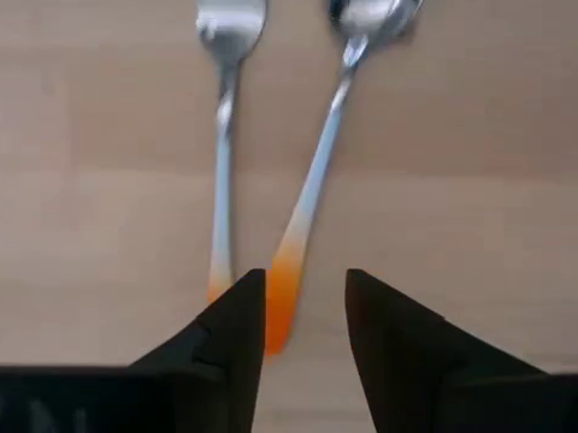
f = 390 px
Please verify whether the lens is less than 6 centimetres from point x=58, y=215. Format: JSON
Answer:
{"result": false}
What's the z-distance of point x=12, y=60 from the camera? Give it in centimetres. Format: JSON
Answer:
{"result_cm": 14.9}
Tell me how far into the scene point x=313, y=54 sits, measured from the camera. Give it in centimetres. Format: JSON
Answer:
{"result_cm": 13.4}
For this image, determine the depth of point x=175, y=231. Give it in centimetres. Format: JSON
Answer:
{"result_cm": 14.6}
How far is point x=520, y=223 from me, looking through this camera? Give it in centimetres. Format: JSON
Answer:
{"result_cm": 13.2}
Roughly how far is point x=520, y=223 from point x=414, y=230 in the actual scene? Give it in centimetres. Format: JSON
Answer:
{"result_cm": 3.4}
